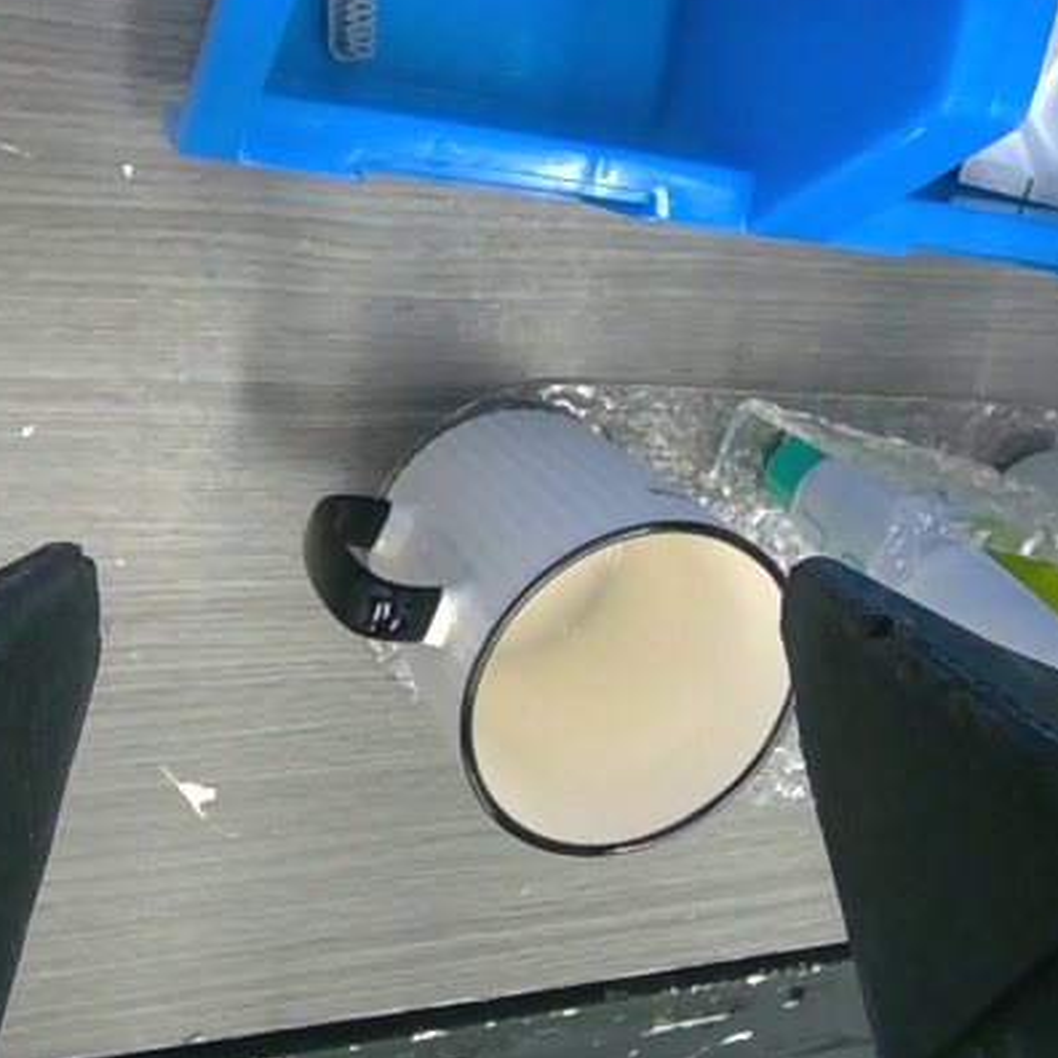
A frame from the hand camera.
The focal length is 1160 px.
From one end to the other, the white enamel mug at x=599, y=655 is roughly 12.2 centimeters.
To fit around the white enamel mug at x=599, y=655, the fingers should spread 7.6 centimeters.
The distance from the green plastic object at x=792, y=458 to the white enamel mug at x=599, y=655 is 8.8 centimeters.
